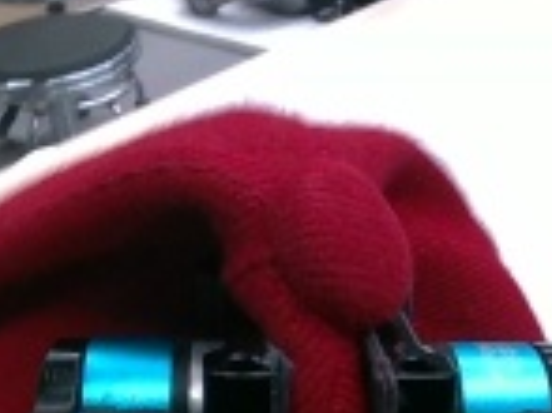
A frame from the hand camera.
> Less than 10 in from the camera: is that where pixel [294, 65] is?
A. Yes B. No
B
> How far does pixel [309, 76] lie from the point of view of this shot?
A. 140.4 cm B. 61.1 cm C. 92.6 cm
B
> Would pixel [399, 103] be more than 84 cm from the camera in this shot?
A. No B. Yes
A
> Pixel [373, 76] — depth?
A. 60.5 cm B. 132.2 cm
A
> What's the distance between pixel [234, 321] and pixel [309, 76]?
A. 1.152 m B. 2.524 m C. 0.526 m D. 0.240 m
C
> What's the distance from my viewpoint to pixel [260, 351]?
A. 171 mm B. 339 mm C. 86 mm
C
